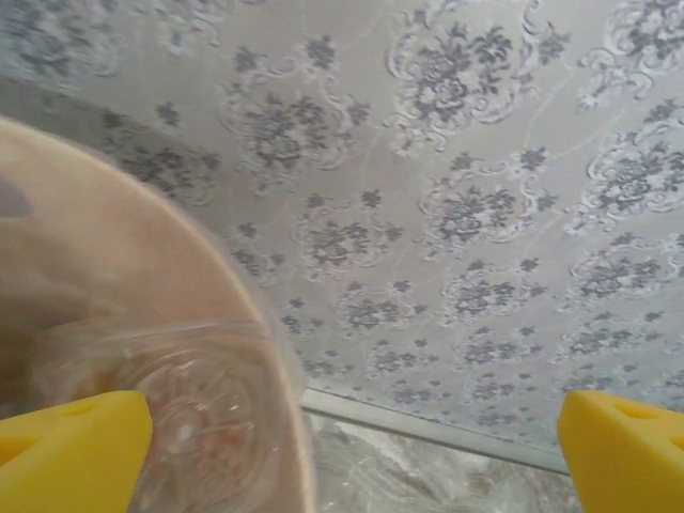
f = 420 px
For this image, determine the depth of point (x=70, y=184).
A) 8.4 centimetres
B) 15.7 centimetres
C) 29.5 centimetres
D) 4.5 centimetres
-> B
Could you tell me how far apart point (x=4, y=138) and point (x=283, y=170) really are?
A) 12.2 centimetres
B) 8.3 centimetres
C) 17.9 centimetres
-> A
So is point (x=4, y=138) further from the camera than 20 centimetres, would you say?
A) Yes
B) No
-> B
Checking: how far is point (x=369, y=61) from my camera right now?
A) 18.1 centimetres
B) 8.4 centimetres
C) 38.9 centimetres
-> A
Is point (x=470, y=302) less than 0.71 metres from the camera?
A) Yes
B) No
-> A
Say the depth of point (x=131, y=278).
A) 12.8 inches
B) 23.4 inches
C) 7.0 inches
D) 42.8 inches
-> C
